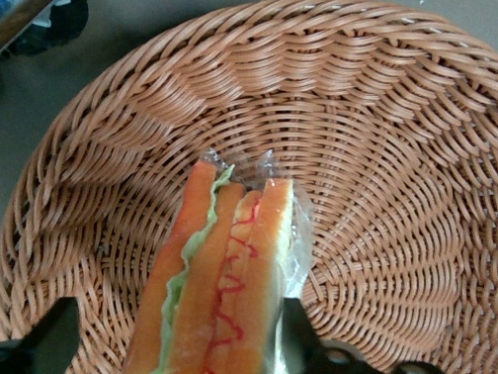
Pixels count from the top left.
- For alignment with the gripper, which side of the frame should the emptied basket at <391, 112> be shifted toward?
- left
- From the viewpoint of the camera, is the emptied basket at <391, 112> to the right or left of the sandwich?
- right
- What is the depth of the sandwich relative to the emptied basket at <391, 112>, as seen from the camera: closer or farther?
- closer
- The emptied basket at <391, 112> doesn't move. Which direction in the frame, up or down, does the sandwich have to travel to reach it?
- up
